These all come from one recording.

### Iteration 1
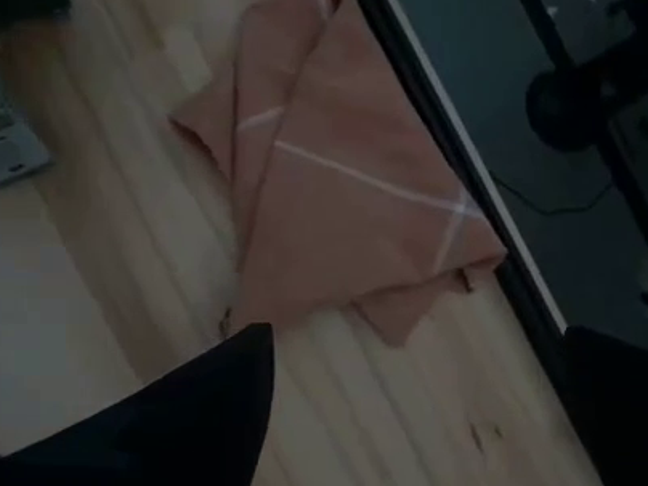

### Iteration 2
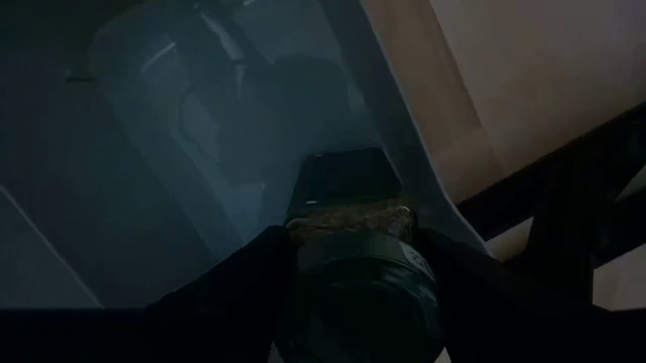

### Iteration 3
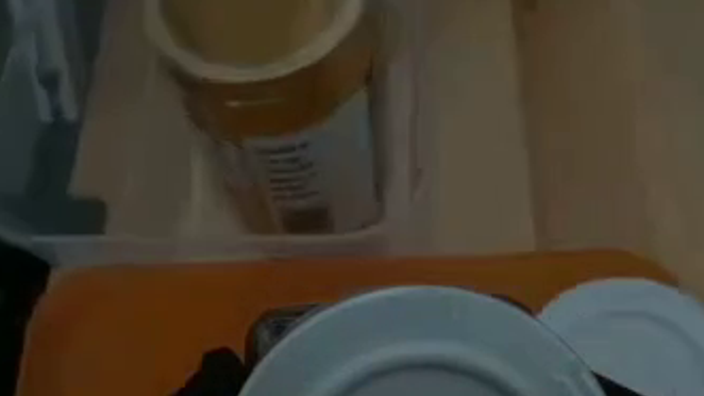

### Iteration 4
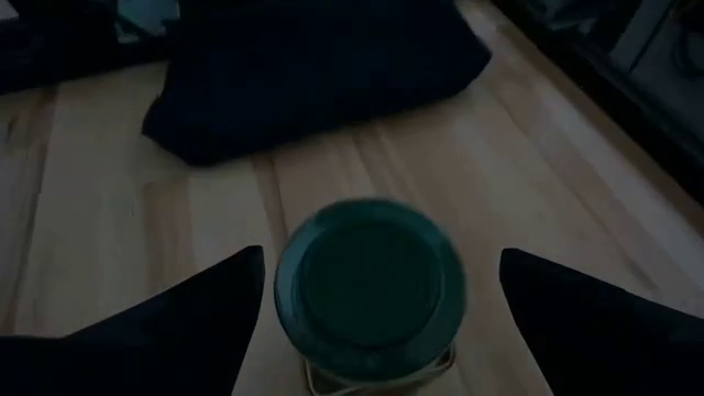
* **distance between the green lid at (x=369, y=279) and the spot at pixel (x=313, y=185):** 15.2 cm
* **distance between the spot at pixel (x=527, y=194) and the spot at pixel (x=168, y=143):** 23.4 cm
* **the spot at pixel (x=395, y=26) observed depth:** 27.1 cm
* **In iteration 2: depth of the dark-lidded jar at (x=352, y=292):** 7.8 cm
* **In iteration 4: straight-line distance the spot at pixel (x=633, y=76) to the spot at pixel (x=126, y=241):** 36.3 cm
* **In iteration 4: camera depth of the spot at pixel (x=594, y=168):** 23.4 cm
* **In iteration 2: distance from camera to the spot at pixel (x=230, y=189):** 19.0 cm
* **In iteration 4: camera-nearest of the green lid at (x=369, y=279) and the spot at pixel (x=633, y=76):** The green lid at (x=369, y=279)
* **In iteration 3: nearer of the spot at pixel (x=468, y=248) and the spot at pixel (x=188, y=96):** The spot at pixel (x=188, y=96)
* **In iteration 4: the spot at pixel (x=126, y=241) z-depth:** 21.2 cm
